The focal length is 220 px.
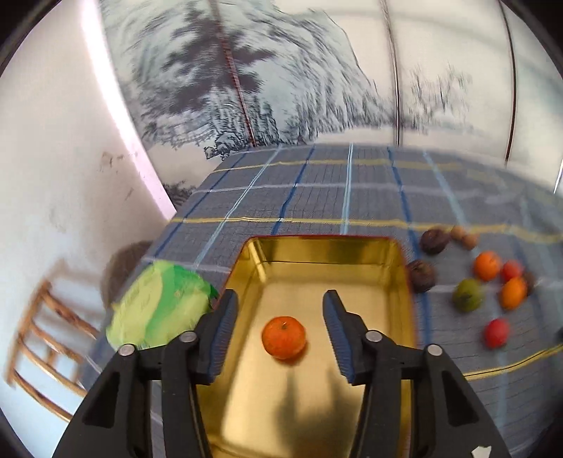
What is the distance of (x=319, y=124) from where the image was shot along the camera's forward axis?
62.0 cm

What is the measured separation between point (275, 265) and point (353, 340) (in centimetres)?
20.8

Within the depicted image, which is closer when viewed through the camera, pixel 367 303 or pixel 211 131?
pixel 367 303

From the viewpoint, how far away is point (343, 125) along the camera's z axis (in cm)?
60.6

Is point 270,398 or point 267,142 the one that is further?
point 267,142

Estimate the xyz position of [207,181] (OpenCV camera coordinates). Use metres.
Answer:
(-0.192, -0.152, 0.534)

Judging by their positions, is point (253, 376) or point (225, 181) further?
point (225, 181)

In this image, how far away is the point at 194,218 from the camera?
41.3 cm

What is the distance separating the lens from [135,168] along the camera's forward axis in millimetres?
799

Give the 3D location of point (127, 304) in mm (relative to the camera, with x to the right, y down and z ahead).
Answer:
(-170, 73, 191)

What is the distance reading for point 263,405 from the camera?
0.16m

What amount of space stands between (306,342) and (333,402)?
0.07m

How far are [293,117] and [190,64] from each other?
0.40 metres

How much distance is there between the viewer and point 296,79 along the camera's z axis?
0.52 meters

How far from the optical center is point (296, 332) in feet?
0.59

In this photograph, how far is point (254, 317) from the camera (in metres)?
0.23

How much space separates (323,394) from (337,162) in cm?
45.5

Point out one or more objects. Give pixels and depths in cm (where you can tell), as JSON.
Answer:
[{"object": "small orange fruit", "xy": [283, 337], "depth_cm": 17.5}, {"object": "green bag", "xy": [160, 310], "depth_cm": 19.4}, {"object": "wooden chair", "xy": [30, 316]}, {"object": "gold tin", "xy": [327, 252], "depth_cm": 25.1}, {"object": "blue plaid cloth", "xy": [348, 197], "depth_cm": 36.1}, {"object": "painted screen", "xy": [282, 70], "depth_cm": 50.6}]
